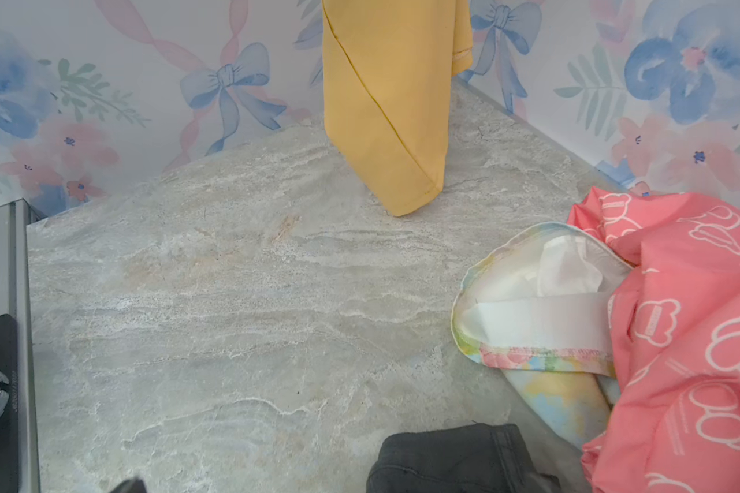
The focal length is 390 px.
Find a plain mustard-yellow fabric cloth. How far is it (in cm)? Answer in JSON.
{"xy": [397, 33], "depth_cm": 34.9}
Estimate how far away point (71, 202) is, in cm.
60.2
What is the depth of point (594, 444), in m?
0.285
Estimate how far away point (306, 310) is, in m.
0.421
